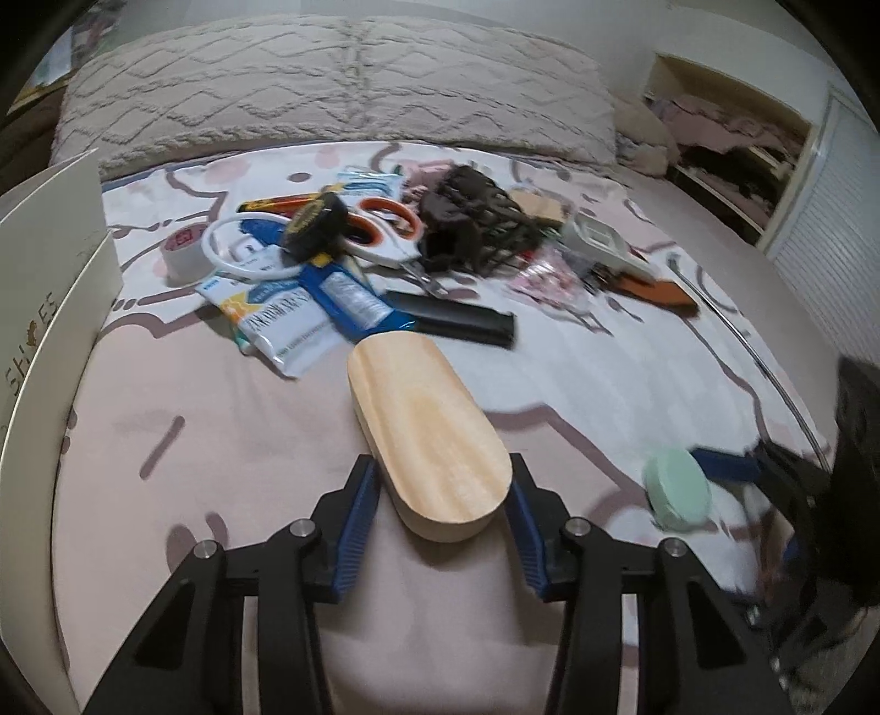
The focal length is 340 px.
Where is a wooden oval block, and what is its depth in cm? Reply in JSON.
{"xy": [444, 460], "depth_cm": 10.4}
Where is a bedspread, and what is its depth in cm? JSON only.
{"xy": [187, 443], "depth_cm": 11.7}
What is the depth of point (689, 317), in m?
0.264
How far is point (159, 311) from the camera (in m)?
0.161
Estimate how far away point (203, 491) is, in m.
0.105
